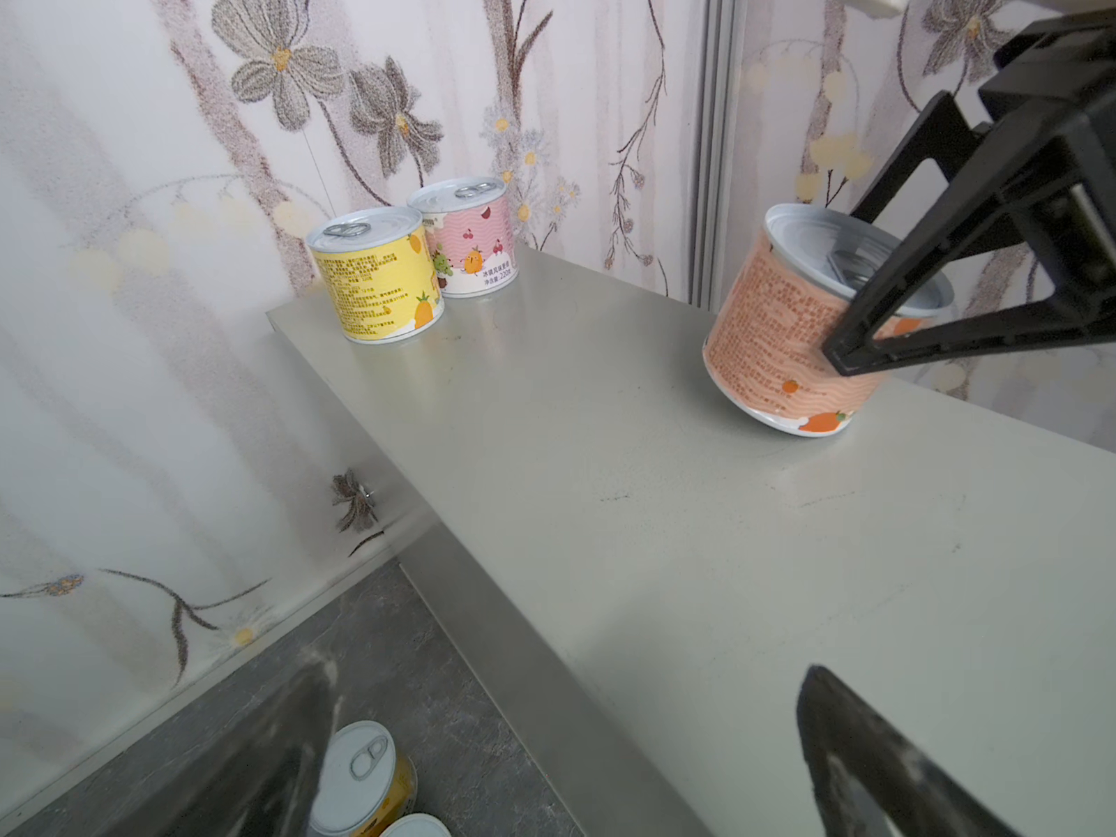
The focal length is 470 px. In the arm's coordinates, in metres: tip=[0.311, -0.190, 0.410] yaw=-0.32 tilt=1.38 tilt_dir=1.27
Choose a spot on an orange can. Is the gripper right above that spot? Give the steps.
Orange can: pixel (773, 330)
Spot straight below the gripper: (581, 779)
Offset right in the picture ≈ 0.085 m
Offset up in the picture ≈ 0.119 m
Picture right, in the arm's axes = (cos(yaw), sin(yaw)) = (cos(-0.32), sin(-0.32)) = (0.949, -0.315)
Picture up, in the arm's axes = (-sin(yaw), cos(yaw)) = (0.315, 0.949)
Move = offset right × picture right + offset up × picture up = 0.085 × (0.949, -0.315) + 0.119 × (0.315, 0.949) = (0.118, 0.086) m
New position = tip + move = (0.311, -0.190) + (0.118, 0.086) = (0.429, -0.104) m
Length of the move = √(0.118² + 0.086²) = 0.146 m
Lined up (within 0.02 m)? 0.146 ≥ 0.02, so no
